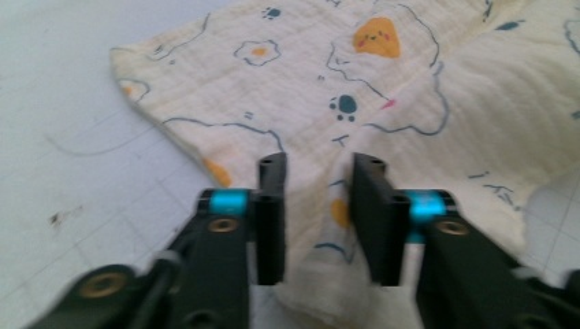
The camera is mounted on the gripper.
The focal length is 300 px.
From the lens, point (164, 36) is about 208 millimetres away.
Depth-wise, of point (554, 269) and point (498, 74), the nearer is point (554, 269).
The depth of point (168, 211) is 126 millimetres.
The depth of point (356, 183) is 99 millimetres.
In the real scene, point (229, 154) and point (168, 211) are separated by 38 millimetres, point to point.
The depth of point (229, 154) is 145 millimetres.
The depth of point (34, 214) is 124 millimetres.
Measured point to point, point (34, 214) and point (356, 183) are 134 millimetres apart.
